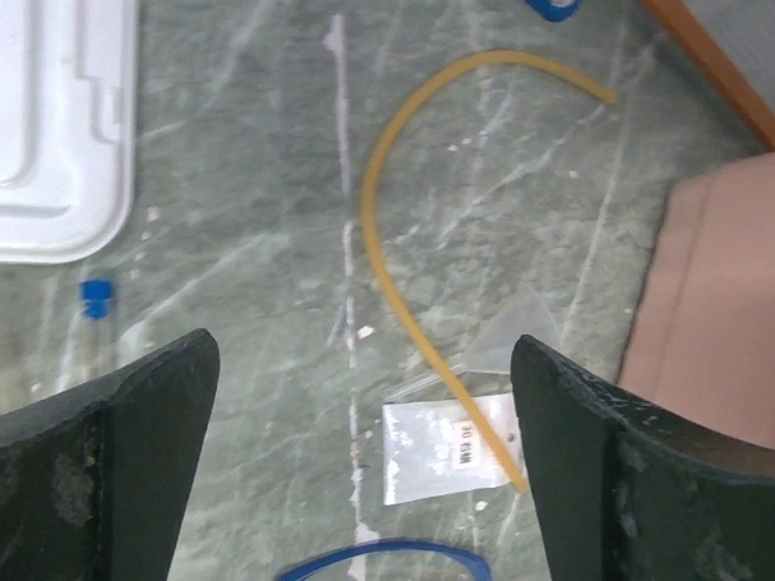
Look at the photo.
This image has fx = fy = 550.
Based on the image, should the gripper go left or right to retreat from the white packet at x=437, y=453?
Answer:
left
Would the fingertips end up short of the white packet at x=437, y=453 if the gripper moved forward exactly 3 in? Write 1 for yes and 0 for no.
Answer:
0
